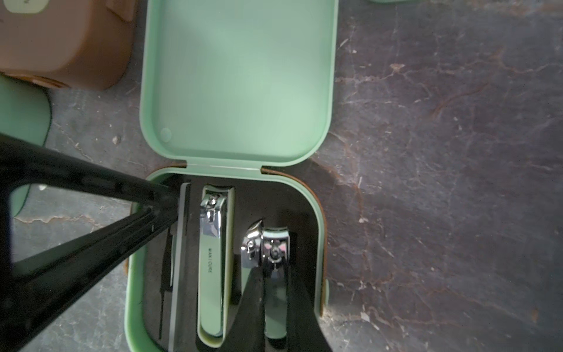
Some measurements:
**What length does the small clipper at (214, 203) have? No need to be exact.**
7 centimeters

